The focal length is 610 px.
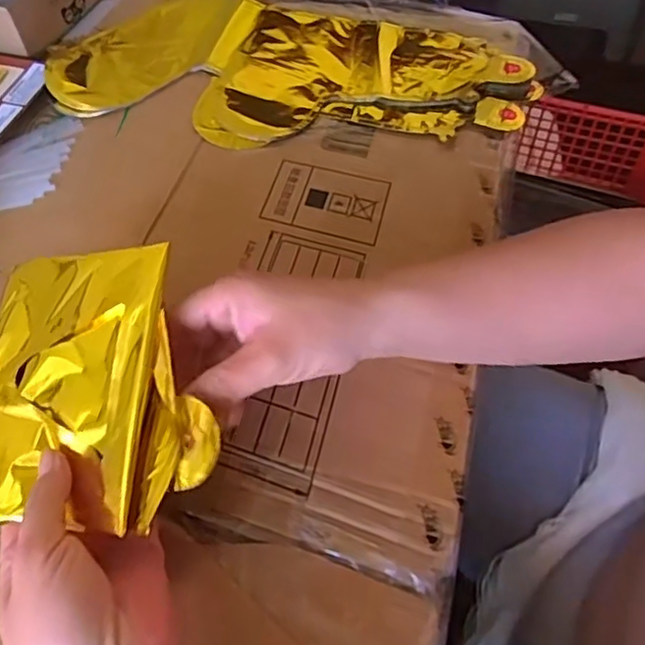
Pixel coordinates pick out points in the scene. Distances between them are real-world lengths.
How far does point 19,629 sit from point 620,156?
3.299 ft

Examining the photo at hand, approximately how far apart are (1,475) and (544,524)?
0.374 meters

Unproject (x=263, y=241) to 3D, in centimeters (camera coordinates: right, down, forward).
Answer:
(-4.6, -6.5, 46.0)

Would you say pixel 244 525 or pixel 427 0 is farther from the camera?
pixel 427 0

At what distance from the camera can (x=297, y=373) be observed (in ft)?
1.079

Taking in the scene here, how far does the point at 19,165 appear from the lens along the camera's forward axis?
0.494 meters

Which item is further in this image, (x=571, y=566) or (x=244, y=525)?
(x=571, y=566)

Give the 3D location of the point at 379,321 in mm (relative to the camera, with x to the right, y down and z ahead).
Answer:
(28, -5, 344)

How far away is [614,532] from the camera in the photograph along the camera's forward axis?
18.76 inches

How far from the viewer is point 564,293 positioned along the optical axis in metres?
0.376

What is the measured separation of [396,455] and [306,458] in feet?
0.173

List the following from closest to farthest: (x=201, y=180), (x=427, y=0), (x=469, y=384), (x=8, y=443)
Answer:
(x=8, y=443), (x=469, y=384), (x=201, y=180), (x=427, y=0)

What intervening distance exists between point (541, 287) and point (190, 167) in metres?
0.278

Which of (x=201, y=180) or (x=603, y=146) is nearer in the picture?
(x=201, y=180)

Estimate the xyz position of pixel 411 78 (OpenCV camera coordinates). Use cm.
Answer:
(8.2, -23.1, 55.4)

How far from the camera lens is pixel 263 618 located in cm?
34.8

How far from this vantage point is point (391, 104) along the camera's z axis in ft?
1.778

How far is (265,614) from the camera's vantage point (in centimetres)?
34.9

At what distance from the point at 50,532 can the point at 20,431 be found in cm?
6.6

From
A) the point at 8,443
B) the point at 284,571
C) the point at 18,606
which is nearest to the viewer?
the point at 18,606

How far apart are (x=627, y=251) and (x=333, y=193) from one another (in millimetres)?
205

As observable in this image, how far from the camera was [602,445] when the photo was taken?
507mm

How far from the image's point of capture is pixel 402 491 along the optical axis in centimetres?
38.7
